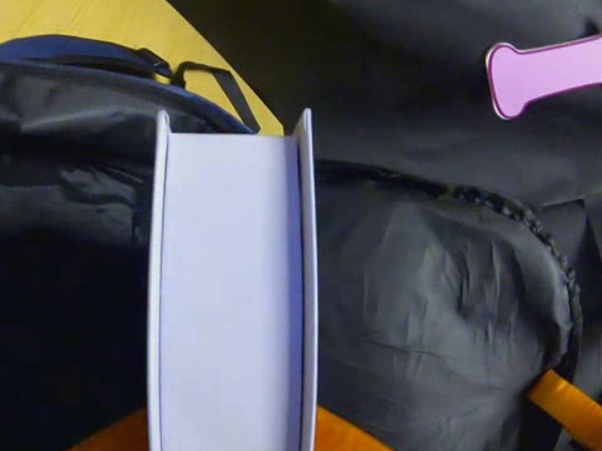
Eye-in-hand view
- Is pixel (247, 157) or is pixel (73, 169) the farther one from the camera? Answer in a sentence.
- Ranking pixel (247, 157) and pixel (73, 169) by depth, the farther comes out as pixel (73, 169).
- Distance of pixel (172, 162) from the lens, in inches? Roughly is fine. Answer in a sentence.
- The camera is separated from pixel (172, 162) by 4 inches.
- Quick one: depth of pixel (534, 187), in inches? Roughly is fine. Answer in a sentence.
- The picture puts pixel (534, 187) at a depth of 31 inches.
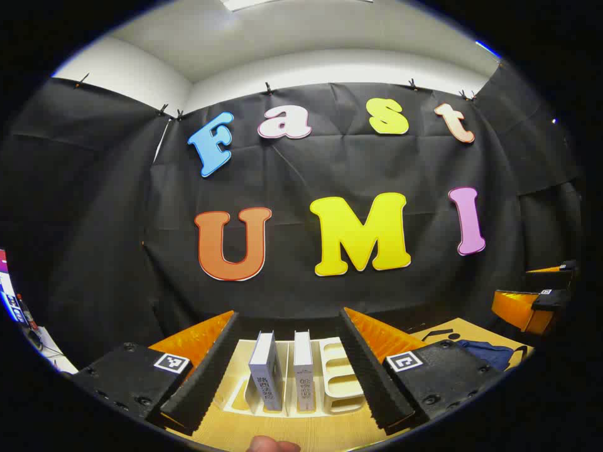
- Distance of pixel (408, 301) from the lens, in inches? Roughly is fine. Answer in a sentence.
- The camera is separated from pixel (408, 301) by 24 inches.
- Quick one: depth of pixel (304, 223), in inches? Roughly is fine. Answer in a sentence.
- The picture puts pixel (304, 223) at a depth of 25 inches.
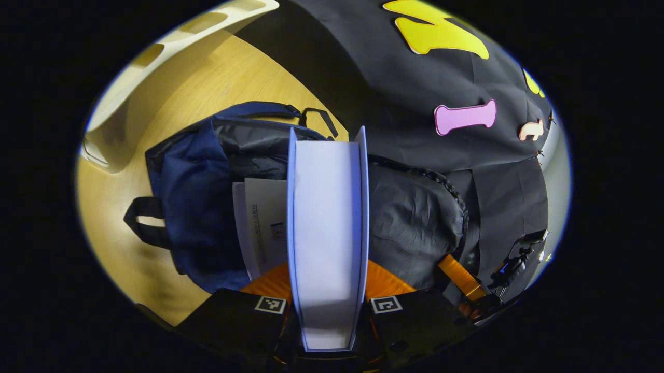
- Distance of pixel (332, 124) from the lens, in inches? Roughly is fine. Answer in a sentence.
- The camera is separated from pixel (332, 124) by 20 inches.
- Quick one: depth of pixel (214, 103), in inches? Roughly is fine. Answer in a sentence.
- The picture puts pixel (214, 103) at a depth of 7 inches.
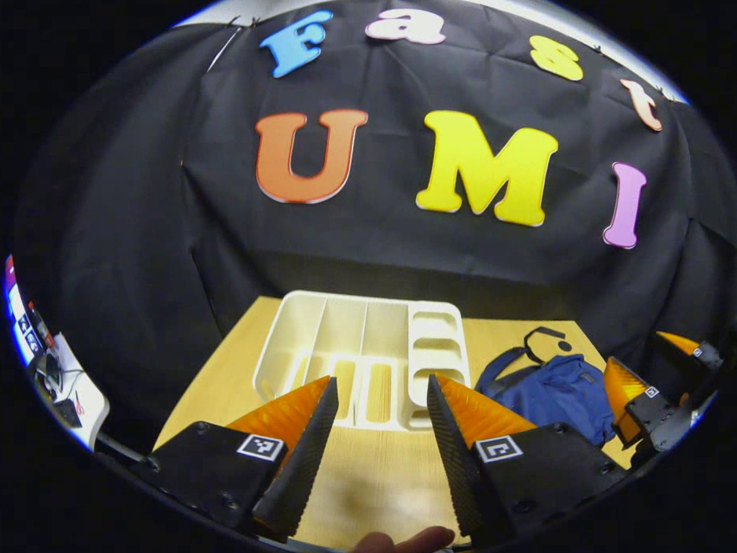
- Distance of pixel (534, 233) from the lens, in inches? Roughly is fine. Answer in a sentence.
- The camera is separated from pixel (534, 233) by 21 inches.
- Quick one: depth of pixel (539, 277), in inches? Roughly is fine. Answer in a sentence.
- The picture puts pixel (539, 277) at a depth of 24 inches.
